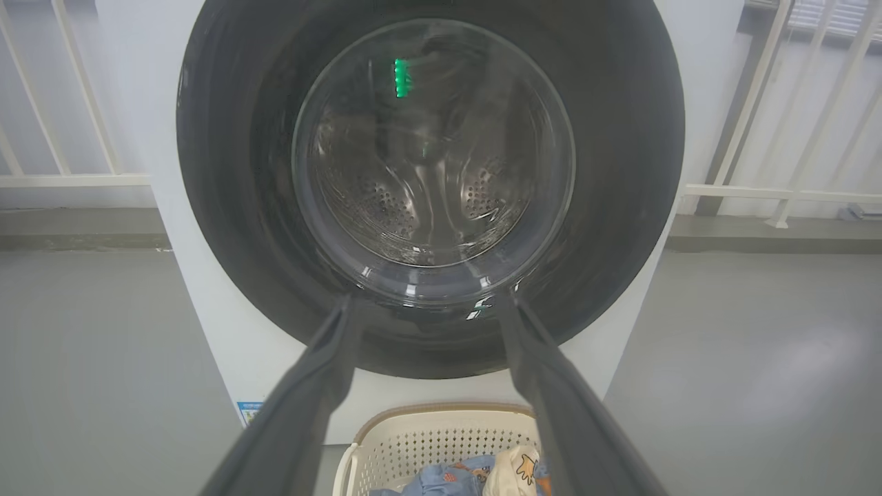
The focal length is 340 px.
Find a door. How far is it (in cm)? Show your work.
Location: (620, 173)
Opposite edges: (186, 189), (676, 189)
Size in pixels = 676 - 186 = 490 px
Physical size ~ 48.5 cm
Depth = focal length * physical size / size in pixels = 340 * 48.5 / 490 = 33.7 cm
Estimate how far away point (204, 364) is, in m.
0.736
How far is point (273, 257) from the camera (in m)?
0.374
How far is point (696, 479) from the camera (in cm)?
55.8
